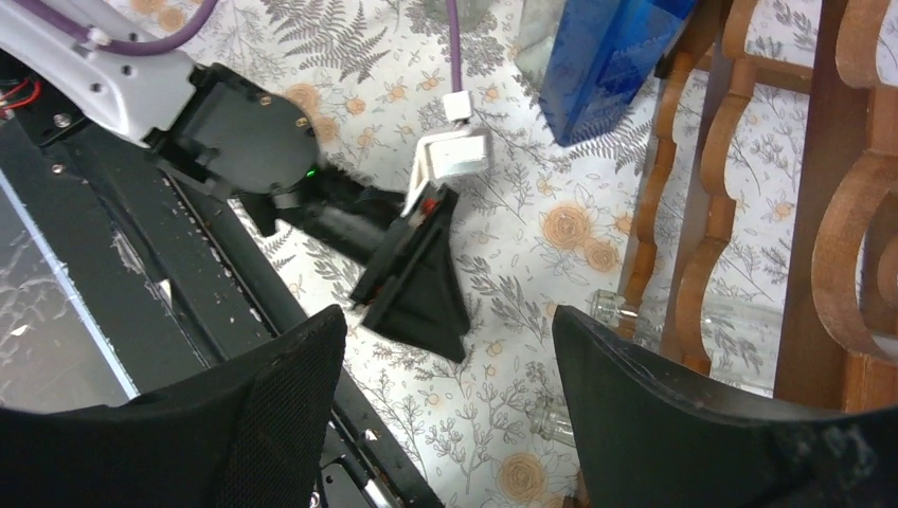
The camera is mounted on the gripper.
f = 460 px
Work out how far the bottle at (x=550, y=418) is from the camera's viewpoint.
35.0 cm
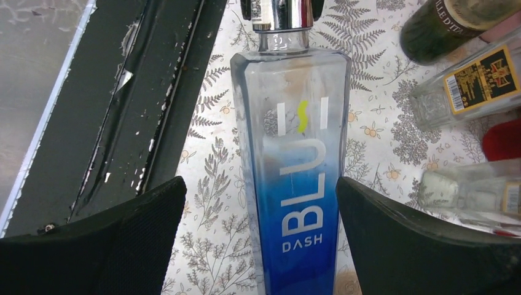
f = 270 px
Work out how far the bottle at (x=290, y=77) is from the camera's viewpoint.
13.5 cm
